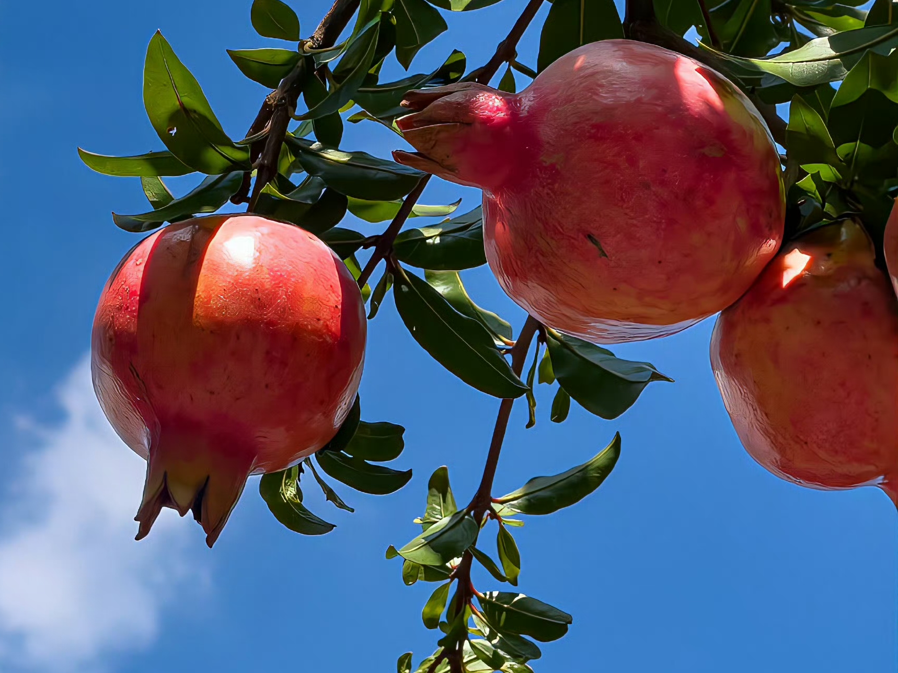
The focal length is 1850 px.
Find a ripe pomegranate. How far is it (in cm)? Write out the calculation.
Position in the image: (612, 187)
Edges: (398, 120), (780, 240)
Size in the image = sqrt((780 - 398)**2 + (240 - 120)**2) = 400 px
True size ~ 10.7 cm
Depth = focal length * true size / size in the image = 1850 * 10.7 / 400 = 49.5 cm
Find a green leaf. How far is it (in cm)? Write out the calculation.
Position in the image: (185, 113)
Edges: (147, 46), (221, 172)
Size in the image = sqrt((221 - 147)**2 + (172 - 46)**2) = 146 px
True size ~ 4.6 cm
Depth = focal length * true size / size in the image = 1850 * 4.6 / 146 = 58.3 cm
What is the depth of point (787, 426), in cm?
52.0
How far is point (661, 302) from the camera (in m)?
0.49
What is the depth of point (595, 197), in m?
0.48
